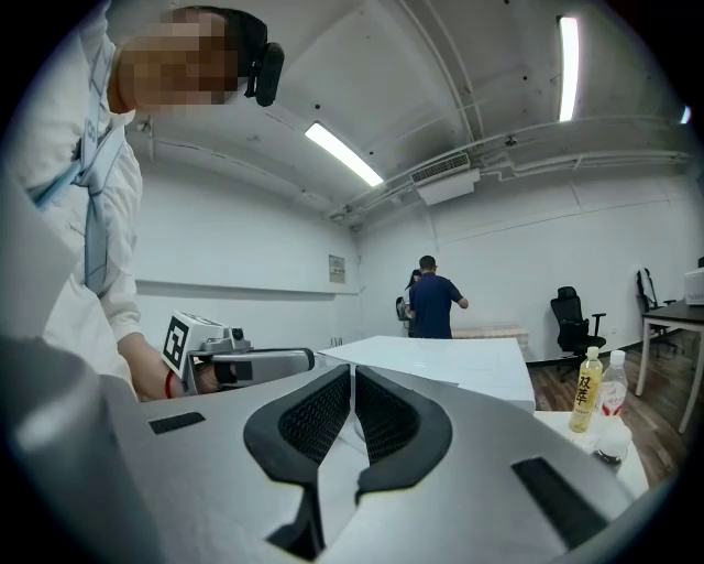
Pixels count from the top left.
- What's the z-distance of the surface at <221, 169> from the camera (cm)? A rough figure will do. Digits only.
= 172
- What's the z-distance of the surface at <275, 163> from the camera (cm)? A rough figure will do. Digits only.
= 197
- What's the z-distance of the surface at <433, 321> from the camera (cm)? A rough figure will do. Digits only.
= 132
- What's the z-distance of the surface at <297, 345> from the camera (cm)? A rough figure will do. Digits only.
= 249
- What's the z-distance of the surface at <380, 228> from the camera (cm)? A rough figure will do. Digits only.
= 337
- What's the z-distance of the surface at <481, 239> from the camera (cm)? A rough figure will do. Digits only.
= 219
